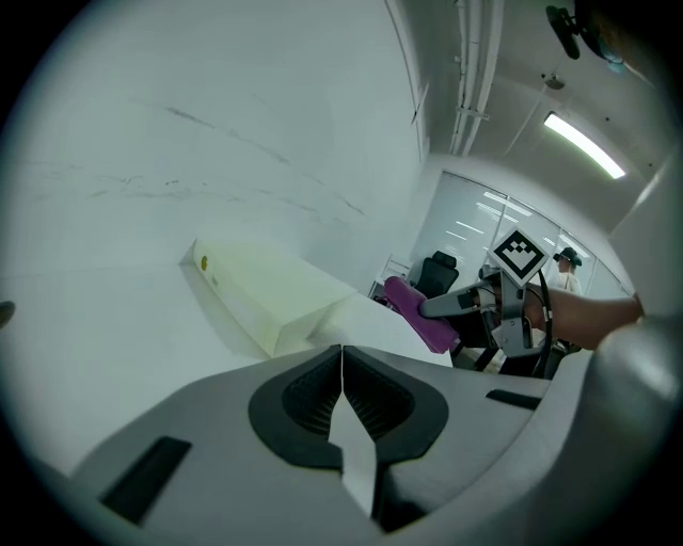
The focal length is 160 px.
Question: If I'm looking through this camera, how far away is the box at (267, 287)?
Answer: 9.7in

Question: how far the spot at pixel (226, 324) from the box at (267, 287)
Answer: 3.5in

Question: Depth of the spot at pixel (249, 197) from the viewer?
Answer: 14.7in

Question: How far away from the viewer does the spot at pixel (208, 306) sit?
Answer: 9.0in

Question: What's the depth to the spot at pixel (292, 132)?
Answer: 14.7in

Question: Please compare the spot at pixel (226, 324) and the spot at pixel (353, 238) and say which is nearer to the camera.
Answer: the spot at pixel (226, 324)

